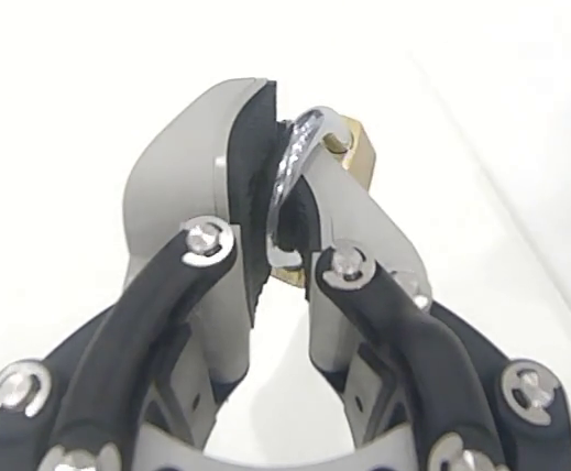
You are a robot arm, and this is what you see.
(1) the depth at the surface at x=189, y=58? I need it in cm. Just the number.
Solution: 30.6
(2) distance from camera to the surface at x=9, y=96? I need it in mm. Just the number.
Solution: 312
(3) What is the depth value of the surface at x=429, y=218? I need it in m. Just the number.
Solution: 0.270
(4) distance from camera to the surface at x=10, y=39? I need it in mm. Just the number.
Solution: 323
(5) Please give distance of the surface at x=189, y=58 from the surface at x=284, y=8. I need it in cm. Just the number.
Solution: 6.7
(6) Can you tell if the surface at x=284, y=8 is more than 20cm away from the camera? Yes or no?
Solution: yes
